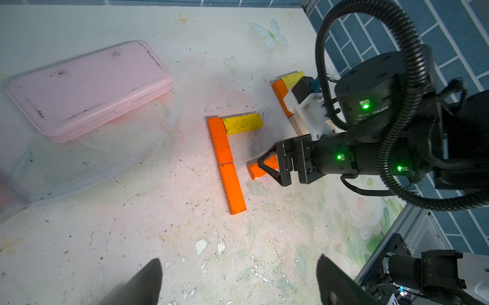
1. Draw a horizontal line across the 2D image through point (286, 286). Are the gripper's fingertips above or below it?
Above
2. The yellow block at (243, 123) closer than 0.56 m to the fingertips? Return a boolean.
True
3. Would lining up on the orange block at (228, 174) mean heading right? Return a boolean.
False
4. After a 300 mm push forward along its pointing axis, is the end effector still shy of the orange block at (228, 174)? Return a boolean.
False
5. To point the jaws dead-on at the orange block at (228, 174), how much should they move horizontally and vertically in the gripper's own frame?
0.020 m to the left and 0.072 m down
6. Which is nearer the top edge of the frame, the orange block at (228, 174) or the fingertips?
The orange block at (228, 174)
